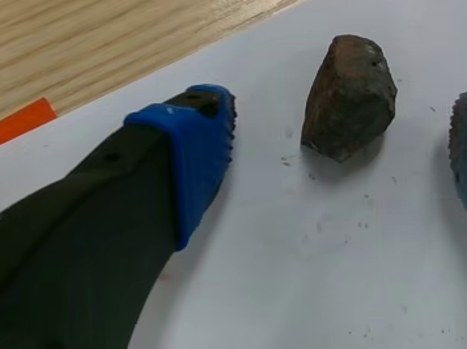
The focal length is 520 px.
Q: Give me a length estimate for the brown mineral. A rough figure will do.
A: About 0.03 m.
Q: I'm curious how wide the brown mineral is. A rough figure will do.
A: About 0.02 m.
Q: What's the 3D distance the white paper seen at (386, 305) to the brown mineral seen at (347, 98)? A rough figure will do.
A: About 0.05 m.
